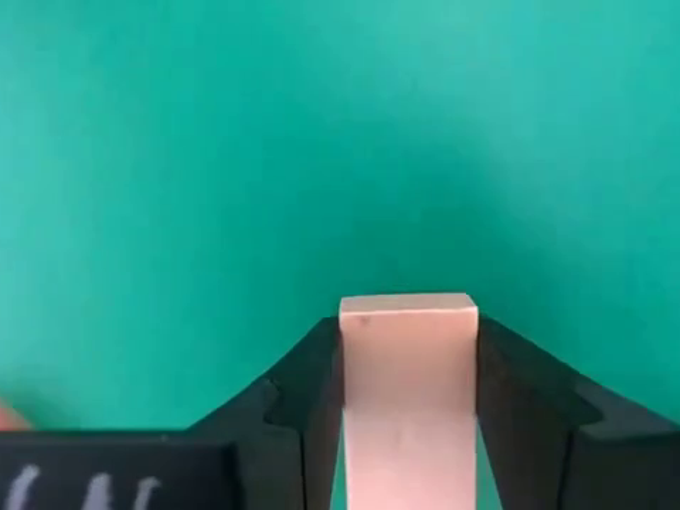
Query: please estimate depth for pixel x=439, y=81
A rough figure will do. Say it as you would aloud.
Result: Four inches
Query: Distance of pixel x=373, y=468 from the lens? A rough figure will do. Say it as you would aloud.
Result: Four inches
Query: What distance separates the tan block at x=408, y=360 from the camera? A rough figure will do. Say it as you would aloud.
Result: Four inches
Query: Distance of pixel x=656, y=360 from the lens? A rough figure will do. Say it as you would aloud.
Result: Four inches
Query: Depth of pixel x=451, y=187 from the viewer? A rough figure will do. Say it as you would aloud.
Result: Four inches
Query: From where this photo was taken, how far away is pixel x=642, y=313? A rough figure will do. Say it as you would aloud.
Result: Four inches
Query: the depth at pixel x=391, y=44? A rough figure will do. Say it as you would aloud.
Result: Four inches
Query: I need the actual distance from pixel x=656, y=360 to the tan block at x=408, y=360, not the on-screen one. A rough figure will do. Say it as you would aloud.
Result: Two inches
